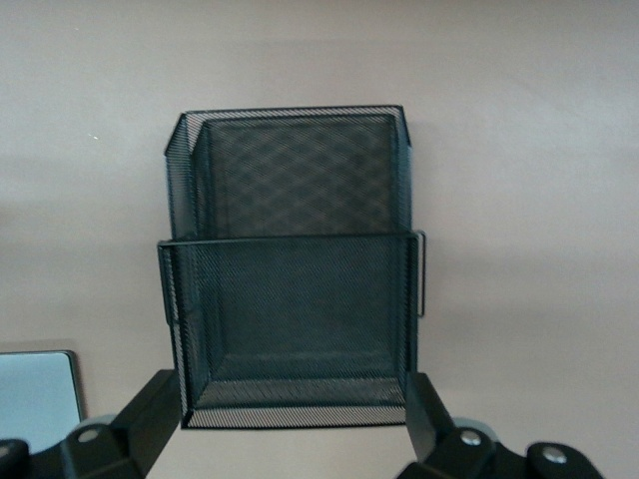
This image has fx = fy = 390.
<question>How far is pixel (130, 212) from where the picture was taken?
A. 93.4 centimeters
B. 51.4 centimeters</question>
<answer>B</answer>
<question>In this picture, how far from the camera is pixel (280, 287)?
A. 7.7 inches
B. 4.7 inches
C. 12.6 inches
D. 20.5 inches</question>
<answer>D</answer>
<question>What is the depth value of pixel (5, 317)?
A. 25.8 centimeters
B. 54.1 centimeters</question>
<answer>B</answer>
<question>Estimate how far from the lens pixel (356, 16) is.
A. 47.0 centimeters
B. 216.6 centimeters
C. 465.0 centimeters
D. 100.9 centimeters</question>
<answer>A</answer>
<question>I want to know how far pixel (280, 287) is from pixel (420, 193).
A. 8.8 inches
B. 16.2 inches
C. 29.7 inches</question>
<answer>A</answer>
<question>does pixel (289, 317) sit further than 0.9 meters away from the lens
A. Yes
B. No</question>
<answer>B</answer>
